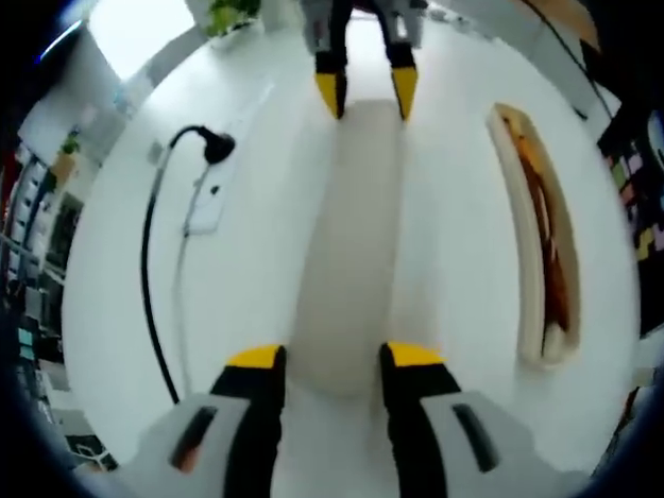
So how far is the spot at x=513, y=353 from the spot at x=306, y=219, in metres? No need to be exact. 0.18 metres
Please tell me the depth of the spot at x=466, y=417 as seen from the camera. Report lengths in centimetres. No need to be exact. 5 centimetres
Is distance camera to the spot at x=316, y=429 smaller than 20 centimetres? Yes
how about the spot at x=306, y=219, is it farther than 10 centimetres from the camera Yes
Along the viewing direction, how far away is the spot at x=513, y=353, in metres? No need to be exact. 0.10 metres
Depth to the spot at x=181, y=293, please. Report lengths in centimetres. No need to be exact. 16 centimetres
